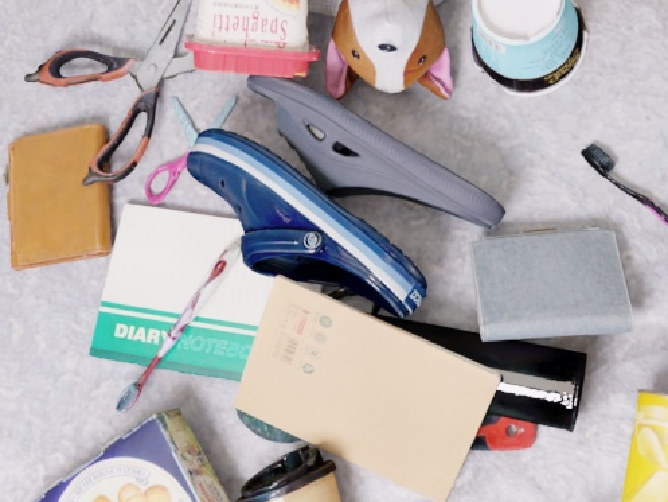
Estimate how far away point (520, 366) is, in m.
1.042
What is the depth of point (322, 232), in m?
1.038
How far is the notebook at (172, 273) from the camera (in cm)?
114.9
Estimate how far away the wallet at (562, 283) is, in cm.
107.0
